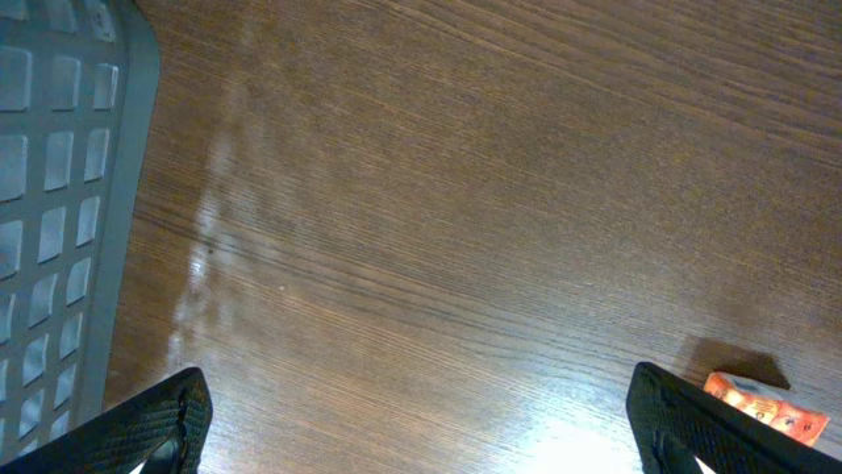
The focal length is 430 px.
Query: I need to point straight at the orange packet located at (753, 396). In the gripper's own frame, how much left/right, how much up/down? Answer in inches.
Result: Go 7.3 in to the right and 4.4 in down.
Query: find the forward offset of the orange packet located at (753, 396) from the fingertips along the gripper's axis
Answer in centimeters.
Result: Estimated 10.3 cm.
